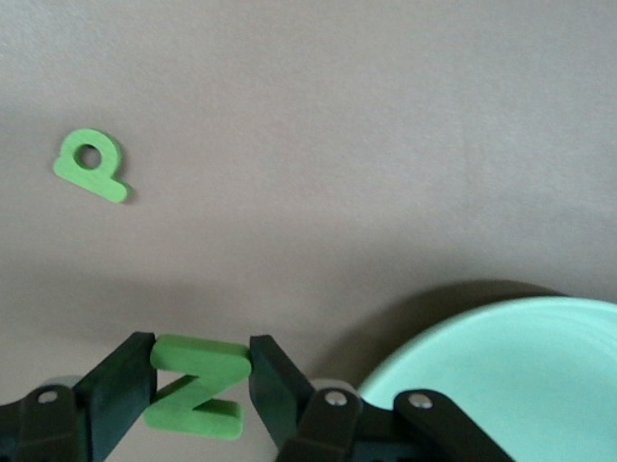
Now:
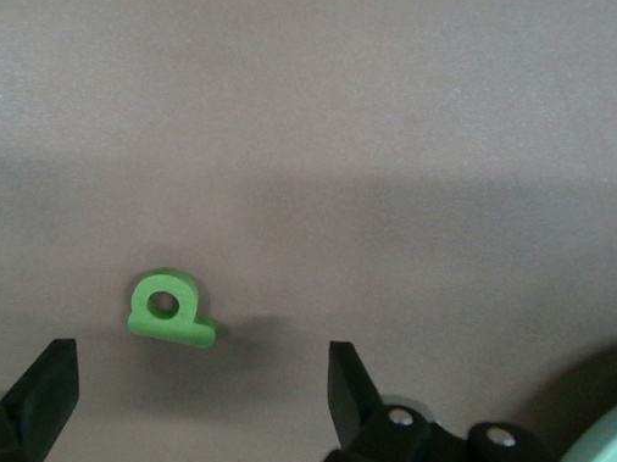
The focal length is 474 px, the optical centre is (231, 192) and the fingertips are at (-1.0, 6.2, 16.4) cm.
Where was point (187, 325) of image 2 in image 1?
[104, 179]
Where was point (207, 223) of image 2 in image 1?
[143, 99]
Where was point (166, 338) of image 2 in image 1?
[83, 185]
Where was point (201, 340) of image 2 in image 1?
[113, 195]
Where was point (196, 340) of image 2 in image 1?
[109, 194]
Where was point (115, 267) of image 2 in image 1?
[55, 118]
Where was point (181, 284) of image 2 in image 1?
[107, 142]
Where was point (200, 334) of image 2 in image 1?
[113, 189]
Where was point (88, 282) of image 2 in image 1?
[28, 123]
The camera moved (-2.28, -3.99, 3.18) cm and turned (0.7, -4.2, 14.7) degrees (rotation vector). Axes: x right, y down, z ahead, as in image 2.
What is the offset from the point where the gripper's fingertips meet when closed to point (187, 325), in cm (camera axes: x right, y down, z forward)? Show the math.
In image 1: (104, 179)
Lens distortion: small
Corrected for the turn = (104, 179) rotated by (-0.7, 4.2, -14.7) degrees = (142, 213)
Parallax in y = 213 − 325 = -112 px
Pixels from centre = 213 − 192 = 21 px
Depth = (focal length × move down − pixels from centre × move ahead) / parallax = (474 × (-3.99) − 21 × 3.18) / (-112) = (-1891.26 − 66.78) / (-112) = -1958.04 / (-112) = 17.5 cm
Right of the camera = (x − centre x) × depth / focal length = (187 − 231) × 17.5 / 474 = -1.6 cm
Down from the camera = (y − centre y) × depth / focal length = (325 − 192) × 17.5 / 474 = 4.9 cm
Offset = (right, down, depth) − fingertips = (-1.6, 4.9, 17.5) − (-1.0, 6.2, 16.4) = (-0.6, -1.3, 1.1) cm
Would the fingertips close on that exact spot? maybe
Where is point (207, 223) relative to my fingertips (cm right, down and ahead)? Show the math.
In image 1: (143, 99)
Lens distortion: small
Corrected for the turn = (143, 99) rotated by (-0.7, 4.2, -14.7) degrees = (159, 127)
Parallax in y = 127 − 223 = -96 px
Pixels from centre = 127 − 192 = -65 px
Depth = (focal length × move down − pixels from centre × move ahead) / parallax = (474 × (-3.99) − (-65) × 3.18) / (-96) = (-1891.26 − (-206.7)) / (-96) = -1684.56 / (-96) = 17.5 cm
Right of the camera = (x − centre x) × depth / focal length = (207 − 231) × 17.5 / 474 = -0.9 cm
Down from the camera = (y − centre y) × depth / focal length = (223 − 192) × 17.5 / 474 = 1.1 cm
Offset = (right, down, depth) − fingertips = (-0.9, 1.1, 17.5) − (-1.0, 6.2, 16.4) = (0.1, -5.1, 1.1) cm
Would the fingertips close on that exact spot? no
